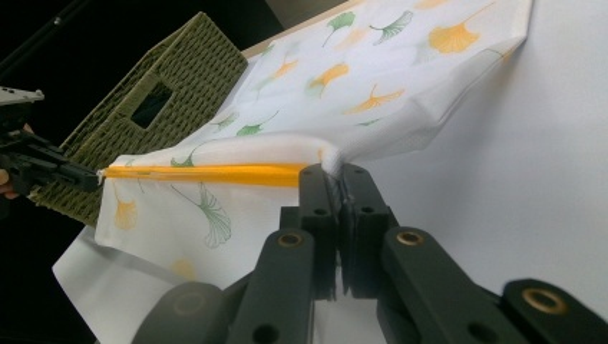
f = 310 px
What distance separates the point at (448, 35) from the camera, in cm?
28.1 centimetres
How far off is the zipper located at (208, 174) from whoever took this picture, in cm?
19.7 centimetres
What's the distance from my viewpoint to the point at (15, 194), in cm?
36.9 centimetres
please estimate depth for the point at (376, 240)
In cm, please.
7.9 centimetres
